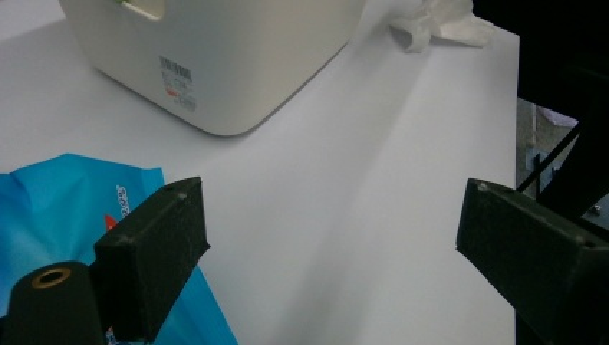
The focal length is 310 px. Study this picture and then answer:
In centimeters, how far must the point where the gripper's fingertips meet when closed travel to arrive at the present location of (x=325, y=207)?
11.1

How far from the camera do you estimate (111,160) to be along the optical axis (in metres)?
0.215

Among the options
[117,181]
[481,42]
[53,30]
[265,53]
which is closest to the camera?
[117,181]

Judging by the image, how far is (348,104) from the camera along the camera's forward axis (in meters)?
0.299

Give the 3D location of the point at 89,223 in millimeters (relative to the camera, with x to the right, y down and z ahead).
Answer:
(-85, 20, 122)

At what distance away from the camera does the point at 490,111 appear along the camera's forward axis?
333 mm

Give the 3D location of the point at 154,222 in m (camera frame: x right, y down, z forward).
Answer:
(-0.033, 0.011, 0.068)

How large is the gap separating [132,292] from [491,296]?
0.219 metres

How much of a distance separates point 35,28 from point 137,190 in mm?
250

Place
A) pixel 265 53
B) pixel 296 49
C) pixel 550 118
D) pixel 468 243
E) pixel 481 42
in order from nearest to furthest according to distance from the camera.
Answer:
pixel 468 243 → pixel 265 53 → pixel 296 49 → pixel 481 42 → pixel 550 118

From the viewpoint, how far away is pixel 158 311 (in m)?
0.069

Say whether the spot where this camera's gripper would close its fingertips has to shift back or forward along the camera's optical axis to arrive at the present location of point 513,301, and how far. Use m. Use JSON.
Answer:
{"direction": "back", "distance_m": 0.036}

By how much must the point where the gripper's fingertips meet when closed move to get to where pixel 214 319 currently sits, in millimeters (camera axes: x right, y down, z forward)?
(-49, 58, 24)

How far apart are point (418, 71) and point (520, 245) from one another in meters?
0.323

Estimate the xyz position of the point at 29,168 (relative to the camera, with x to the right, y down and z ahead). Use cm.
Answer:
(-11.7, -0.2, 13.1)

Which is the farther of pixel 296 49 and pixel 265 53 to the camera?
pixel 296 49

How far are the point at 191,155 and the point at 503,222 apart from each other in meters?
0.203

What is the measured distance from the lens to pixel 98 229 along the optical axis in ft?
0.404

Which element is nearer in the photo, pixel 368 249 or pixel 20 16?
pixel 368 249

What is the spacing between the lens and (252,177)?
0.228m

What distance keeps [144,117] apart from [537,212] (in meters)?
0.255

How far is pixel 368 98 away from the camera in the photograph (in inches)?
12.18

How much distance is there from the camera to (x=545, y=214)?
2.87 inches

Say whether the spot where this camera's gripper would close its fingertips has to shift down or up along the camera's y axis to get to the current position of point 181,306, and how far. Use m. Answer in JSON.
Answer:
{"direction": "down", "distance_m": 0.050}

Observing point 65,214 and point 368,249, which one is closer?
point 65,214

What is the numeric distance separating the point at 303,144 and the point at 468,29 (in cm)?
32.2

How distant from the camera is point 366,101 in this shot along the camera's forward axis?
30.7 centimetres
